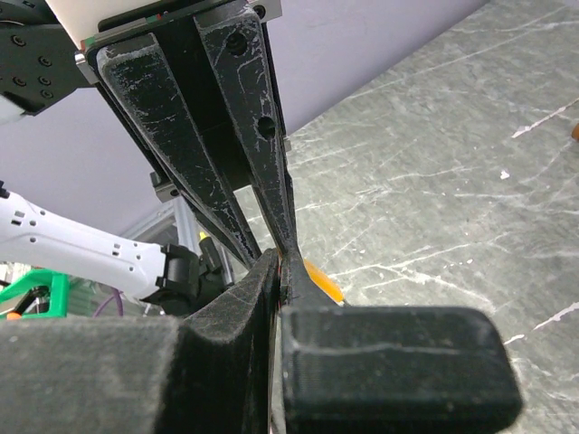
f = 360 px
foreground pick, the point at (505,113) vs the point at (108,177):
the point at (505,113)
